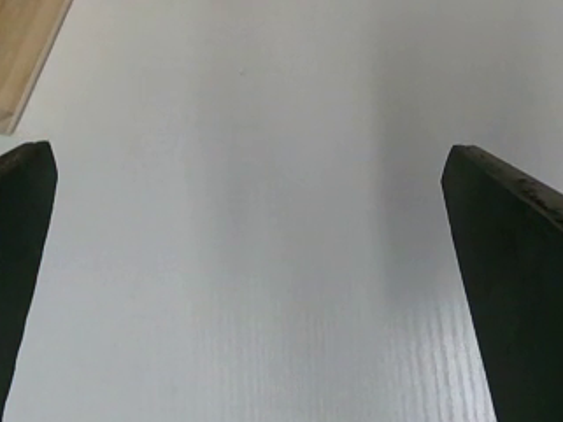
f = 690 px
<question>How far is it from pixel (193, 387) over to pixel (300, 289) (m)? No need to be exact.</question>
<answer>Approx. 0.07 m</answer>
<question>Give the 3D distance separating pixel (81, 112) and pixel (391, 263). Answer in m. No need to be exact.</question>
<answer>Approx. 0.20 m</answer>
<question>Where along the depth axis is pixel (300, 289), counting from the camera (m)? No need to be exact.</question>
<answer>Approx. 0.32 m</answer>
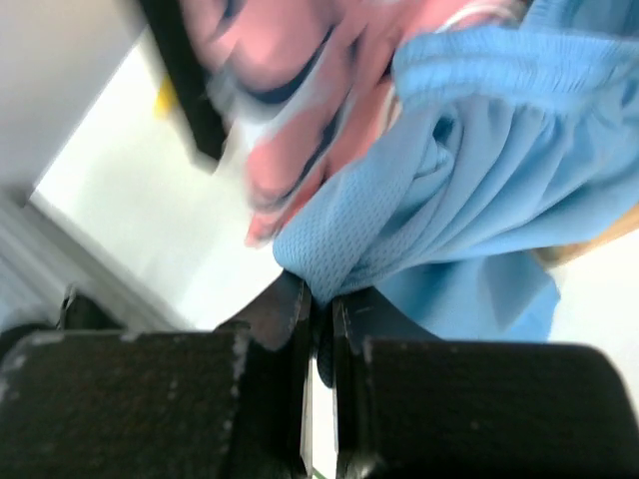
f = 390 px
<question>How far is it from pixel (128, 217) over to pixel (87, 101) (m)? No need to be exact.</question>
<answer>Approx. 0.18 m</answer>
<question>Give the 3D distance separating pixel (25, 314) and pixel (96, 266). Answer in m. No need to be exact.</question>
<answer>Approx. 0.10 m</answer>
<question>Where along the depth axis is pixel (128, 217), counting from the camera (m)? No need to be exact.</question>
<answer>Approx. 0.44 m</answer>
